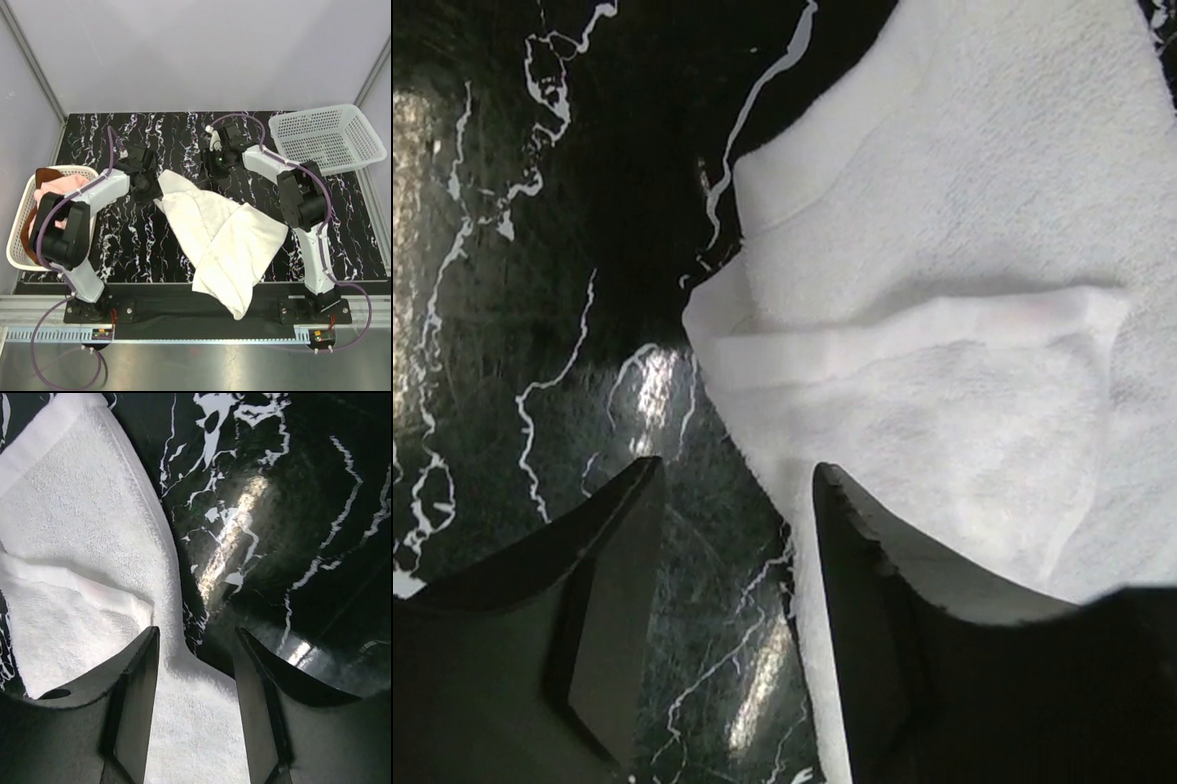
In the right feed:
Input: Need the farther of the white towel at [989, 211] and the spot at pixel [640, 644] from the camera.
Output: The white towel at [989, 211].
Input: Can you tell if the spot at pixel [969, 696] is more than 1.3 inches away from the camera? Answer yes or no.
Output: Yes.
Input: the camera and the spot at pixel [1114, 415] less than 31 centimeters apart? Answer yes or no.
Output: Yes.
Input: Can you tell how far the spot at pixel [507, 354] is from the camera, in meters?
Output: About 0.162 meters.
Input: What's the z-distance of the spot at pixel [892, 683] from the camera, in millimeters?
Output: About 75 millimeters.
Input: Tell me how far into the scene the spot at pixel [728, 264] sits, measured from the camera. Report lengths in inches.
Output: About 6.5 inches.
